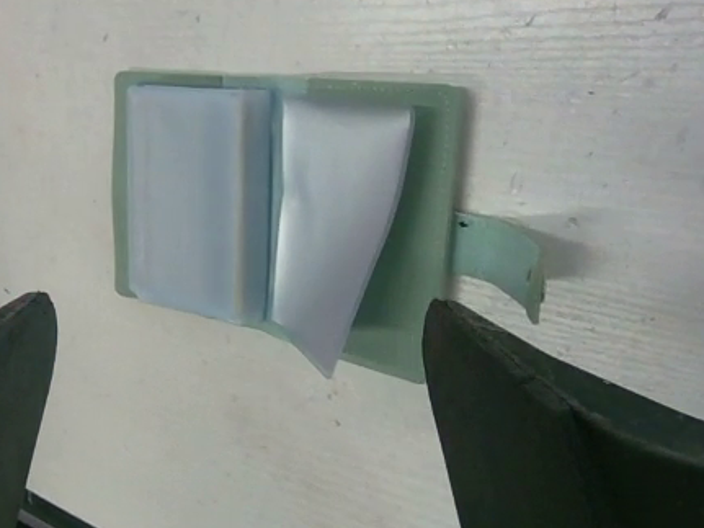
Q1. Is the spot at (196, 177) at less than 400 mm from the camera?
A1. Yes

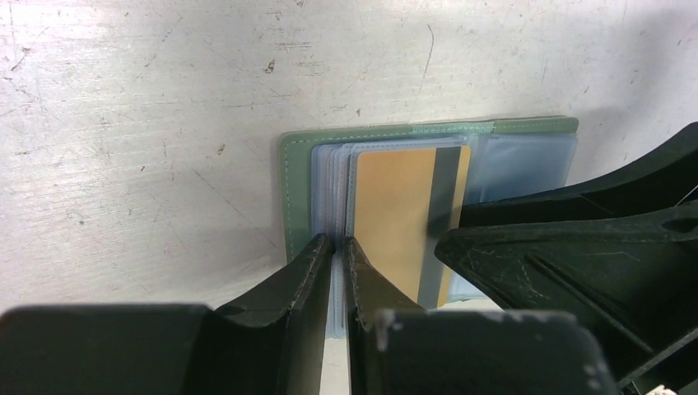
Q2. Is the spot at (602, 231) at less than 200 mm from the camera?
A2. Yes

